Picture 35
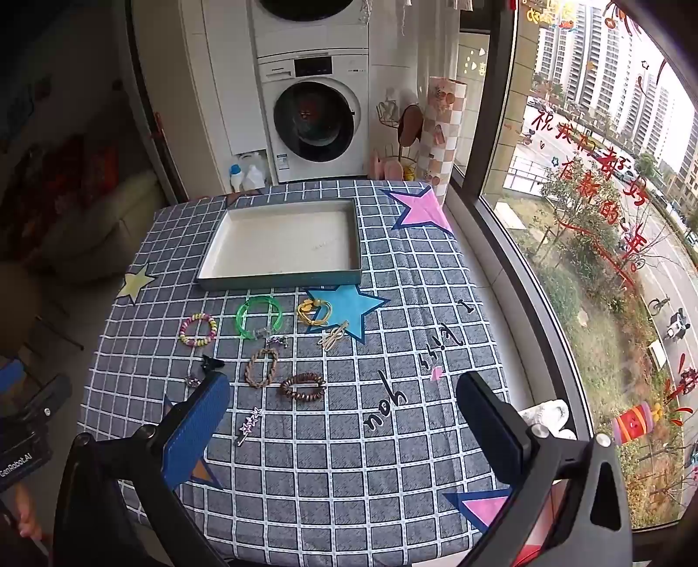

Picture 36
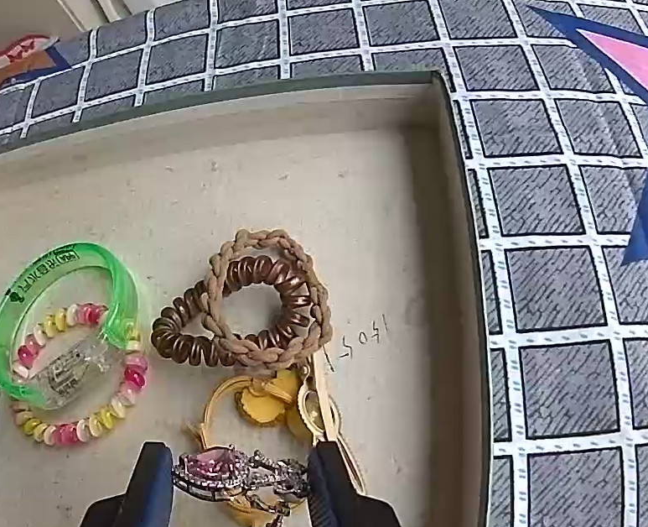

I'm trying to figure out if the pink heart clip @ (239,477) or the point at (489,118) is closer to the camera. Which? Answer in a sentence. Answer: Depth-wise, of the pink heart clip @ (239,477) and the point at (489,118), the nearer is the pink heart clip @ (239,477).
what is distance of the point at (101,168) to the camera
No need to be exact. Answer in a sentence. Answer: From the lens, the point at (101,168) is about 25 cm away.
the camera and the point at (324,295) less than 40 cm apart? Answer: Yes.
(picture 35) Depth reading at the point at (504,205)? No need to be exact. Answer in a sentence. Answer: The point at (504,205) sits 108 cm from the camera.
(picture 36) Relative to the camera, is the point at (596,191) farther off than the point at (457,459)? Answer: Yes.
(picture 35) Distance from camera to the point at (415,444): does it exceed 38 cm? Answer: No.
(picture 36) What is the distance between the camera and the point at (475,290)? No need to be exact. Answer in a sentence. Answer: Along the camera's viewing axis, the point at (475,290) is 16 cm out.
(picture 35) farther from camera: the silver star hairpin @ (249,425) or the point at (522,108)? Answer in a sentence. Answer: Comparing how far the silver star hairpin @ (249,425) and the point at (522,108) are from the camera, the farther is the point at (522,108).
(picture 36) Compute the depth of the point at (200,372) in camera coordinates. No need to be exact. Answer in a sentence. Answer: The point at (200,372) sits 19 cm from the camera.
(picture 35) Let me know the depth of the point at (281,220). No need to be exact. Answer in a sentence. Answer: The point at (281,220) sits 55 cm from the camera.
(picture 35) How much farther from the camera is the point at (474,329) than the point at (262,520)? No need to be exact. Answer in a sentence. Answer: Measured from the camera, the point at (474,329) sits behind the point at (262,520) by 15 cm.
